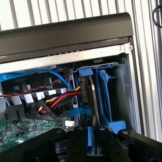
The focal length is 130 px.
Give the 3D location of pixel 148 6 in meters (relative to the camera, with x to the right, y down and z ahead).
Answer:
(0.164, -0.180, 0.324)

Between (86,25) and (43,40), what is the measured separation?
0.05 metres

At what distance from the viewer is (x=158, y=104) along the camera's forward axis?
0.35 metres

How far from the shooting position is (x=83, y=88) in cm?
16.0

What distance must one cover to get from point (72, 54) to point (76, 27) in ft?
0.10

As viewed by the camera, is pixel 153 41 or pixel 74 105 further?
pixel 153 41

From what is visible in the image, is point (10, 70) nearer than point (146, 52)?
Yes

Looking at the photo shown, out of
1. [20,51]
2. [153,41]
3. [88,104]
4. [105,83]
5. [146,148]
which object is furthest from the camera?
[153,41]

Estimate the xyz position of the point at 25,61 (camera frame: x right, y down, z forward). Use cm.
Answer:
(-6.2, -2.1, 14.6)

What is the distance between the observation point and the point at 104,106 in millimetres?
211

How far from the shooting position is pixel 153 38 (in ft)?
1.09

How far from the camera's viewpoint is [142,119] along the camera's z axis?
164 mm

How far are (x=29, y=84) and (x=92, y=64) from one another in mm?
111

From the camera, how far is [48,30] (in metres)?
0.14

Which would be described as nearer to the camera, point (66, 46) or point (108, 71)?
point (66, 46)

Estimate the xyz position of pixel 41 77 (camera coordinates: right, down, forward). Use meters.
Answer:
(-0.063, -0.006, 0.212)

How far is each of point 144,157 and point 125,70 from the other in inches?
4.43

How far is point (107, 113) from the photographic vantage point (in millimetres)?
204

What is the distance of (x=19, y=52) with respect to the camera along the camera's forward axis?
14.4cm

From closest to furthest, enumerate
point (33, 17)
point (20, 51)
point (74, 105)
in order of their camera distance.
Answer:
1. point (20, 51)
2. point (74, 105)
3. point (33, 17)

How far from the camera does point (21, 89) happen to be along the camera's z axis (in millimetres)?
214

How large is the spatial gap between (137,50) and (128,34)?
0.20m

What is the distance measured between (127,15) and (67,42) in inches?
2.93
